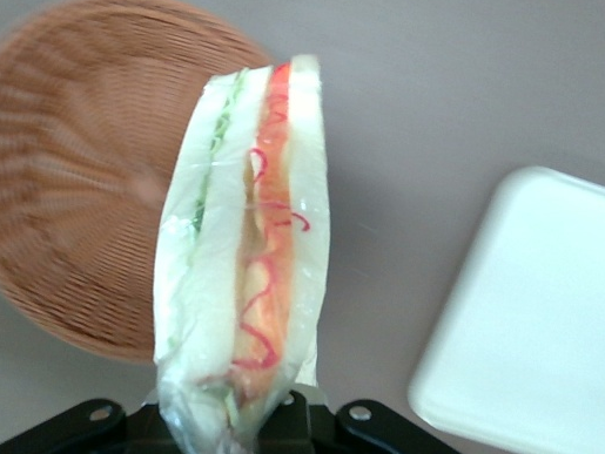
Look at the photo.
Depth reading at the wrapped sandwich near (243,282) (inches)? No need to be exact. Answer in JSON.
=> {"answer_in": 5}
